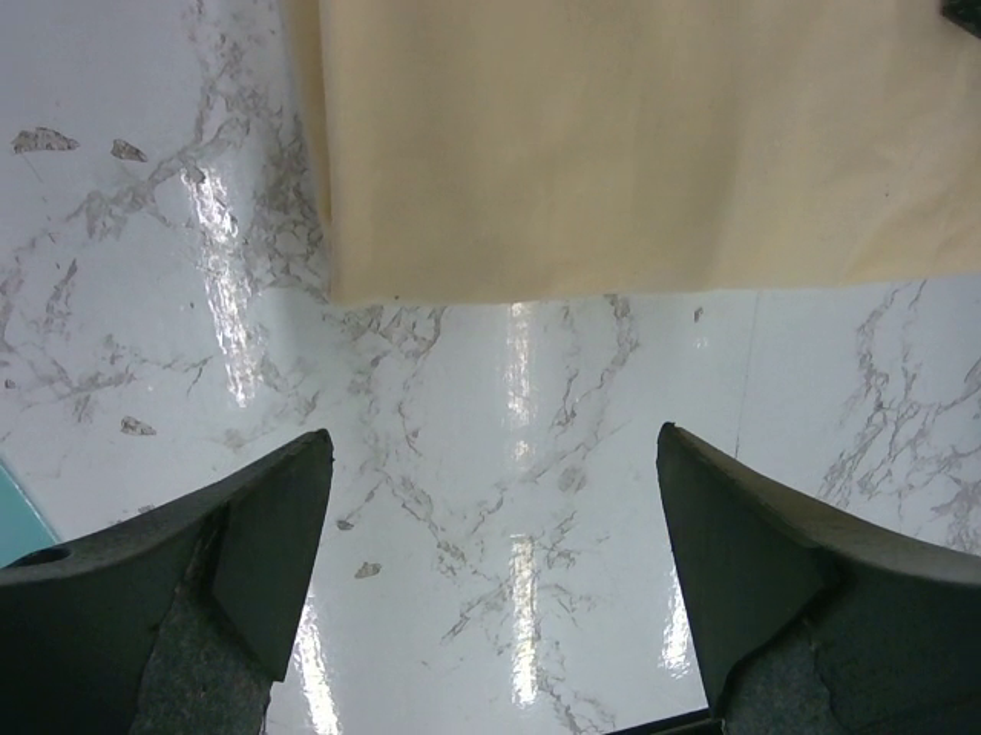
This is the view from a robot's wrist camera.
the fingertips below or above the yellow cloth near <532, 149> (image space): below
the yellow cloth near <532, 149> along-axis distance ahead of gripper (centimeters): 8.1
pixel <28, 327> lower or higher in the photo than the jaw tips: higher
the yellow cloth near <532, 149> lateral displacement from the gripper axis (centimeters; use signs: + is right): +1.2
